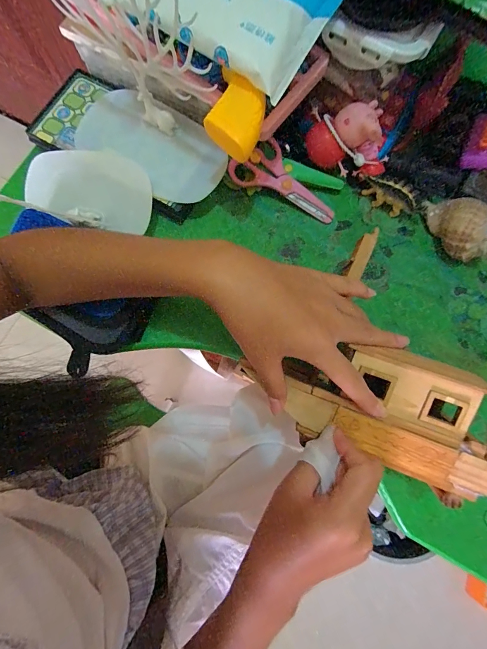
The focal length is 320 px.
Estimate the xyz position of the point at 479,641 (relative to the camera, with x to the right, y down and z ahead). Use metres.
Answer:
(0.590, 0.792, 0.802)

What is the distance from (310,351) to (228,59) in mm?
231

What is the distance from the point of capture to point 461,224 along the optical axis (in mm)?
313

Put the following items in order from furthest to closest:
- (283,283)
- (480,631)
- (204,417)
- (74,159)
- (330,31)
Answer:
(480,631)
(204,417)
(74,159)
(330,31)
(283,283)

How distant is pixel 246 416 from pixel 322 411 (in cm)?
18.5

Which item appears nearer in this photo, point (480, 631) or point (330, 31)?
point (330, 31)

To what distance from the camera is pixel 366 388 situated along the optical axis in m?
0.223

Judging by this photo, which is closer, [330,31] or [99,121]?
[330,31]

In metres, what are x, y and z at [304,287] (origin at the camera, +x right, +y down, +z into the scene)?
(0.042, -0.026, 0.220)

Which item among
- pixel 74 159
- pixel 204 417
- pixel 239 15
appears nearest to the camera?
pixel 239 15

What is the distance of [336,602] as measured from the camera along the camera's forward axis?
97.4 cm

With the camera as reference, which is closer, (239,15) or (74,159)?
(239,15)

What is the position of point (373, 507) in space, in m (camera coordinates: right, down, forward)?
(0.264, 0.372, 0.654)

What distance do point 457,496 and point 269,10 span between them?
393mm

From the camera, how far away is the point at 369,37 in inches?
10.40

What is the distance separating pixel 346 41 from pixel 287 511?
0.375 metres

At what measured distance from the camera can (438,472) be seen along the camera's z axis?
240mm

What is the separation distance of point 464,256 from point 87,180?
0.393m

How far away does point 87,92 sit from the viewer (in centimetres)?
36.0

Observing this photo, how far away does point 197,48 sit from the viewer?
9.84 inches

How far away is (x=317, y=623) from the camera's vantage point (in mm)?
952

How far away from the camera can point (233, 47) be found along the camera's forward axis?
0.244m

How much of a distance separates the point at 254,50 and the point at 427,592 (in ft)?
4.058
